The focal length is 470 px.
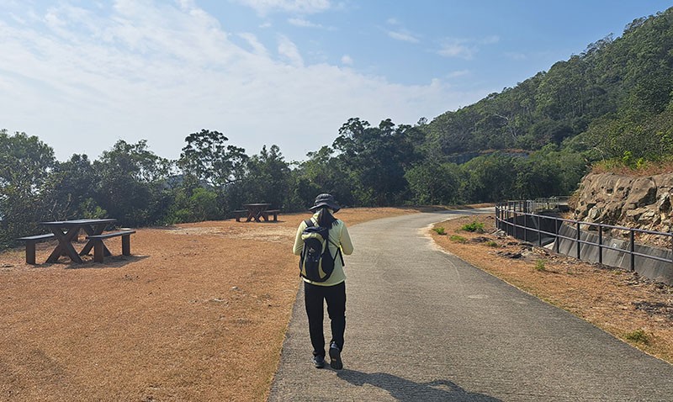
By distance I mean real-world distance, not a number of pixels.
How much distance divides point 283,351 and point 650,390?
10.7ft

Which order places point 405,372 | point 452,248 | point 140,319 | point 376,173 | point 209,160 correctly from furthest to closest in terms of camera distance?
1. point 376,173
2. point 209,160
3. point 452,248
4. point 140,319
5. point 405,372

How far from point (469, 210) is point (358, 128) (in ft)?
46.8

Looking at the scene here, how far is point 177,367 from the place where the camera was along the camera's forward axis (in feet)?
14.3

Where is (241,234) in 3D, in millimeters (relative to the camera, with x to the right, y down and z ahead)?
(-3919, 1376, 19625)

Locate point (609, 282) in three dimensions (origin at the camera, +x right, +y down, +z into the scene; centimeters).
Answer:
(567, 169, 985)

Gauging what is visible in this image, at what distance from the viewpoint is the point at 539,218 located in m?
17.4

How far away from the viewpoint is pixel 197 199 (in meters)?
32.2

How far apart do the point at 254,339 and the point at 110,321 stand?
6.58 feet

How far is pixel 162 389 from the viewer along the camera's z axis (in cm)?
388

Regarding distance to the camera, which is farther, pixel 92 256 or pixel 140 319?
pixel 92 256

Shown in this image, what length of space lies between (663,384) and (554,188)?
50.9 metres

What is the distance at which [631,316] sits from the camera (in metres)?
6.85

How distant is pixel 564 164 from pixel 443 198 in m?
16.7

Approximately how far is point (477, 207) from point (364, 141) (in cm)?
1285

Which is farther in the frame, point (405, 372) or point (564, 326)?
point (564, 326)

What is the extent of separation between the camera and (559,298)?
7.80 metres

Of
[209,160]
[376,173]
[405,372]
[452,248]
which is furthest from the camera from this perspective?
[376,173]

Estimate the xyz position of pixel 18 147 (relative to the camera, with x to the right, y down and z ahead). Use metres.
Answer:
(-26.37, -4.42, 39.25)

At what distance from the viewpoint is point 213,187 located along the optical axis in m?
38.3

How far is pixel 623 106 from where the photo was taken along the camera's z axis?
54.2 m

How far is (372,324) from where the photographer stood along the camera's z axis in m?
5.91

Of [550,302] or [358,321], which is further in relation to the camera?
[550,302]
